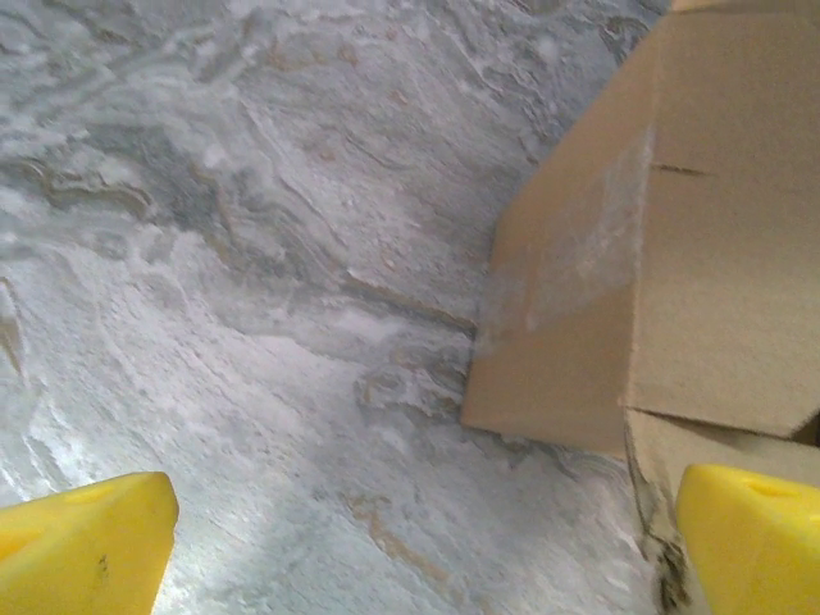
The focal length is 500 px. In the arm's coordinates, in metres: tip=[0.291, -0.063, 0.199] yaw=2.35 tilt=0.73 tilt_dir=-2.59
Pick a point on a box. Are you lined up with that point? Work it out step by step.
Box: at (650, 306)
Spot straight below the gripper: (354, 460)
Gap right in the picture: about 0.063 m
Gap up in the picture: about 0.044 m
Picture right, in the arm's axes = (cos(yaw), sin(yaw)) = (cos(2.35), sin(2.35)) = (-0.703, 0.711)
Picture up, in the arm's axes = (-sin(yaw), cos(yaw)) = (-0.711, -0.703)
Move = gap right * picture right + gap up * picture up = 0.063 * (-0.703, 0.711) + 0.044 * (-0.711, -0.703) = (-0.076, 0.014) m
New position = tip + move = (0.291, -0.063) + (-0.076, 0.014) = (0.215, -0.049) m
Distance to move = sqrt((-0.076)^2 + 0.014^2) = 0.077 m
Lined up (within 0.02 m)? 0.077 >= 0.02, so no
